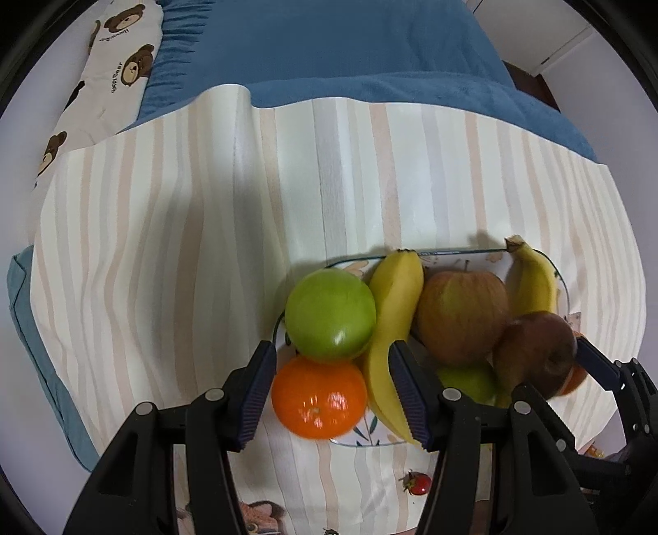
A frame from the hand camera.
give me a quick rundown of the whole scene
A plate of mixed fruit, including apples, bananas and an orange citrus fruit, sits on a cream striped cloth. Black gripper parts reach in from the bottom edge. Blue fabric and a cloth printed with brown bears are visible toward the top.
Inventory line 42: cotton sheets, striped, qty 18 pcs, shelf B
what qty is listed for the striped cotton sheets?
The listed quantity is 18 pcs.
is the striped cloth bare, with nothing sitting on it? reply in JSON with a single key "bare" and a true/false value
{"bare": false}
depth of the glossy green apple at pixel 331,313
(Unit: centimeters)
12.6 centimeters
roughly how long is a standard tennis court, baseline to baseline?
About 23.8 m (78 ft).
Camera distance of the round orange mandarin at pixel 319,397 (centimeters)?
13.7 centimeters
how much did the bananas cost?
Can't tell from the photo.
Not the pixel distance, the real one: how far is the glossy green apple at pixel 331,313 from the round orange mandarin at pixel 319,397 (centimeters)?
5.4 centimeters
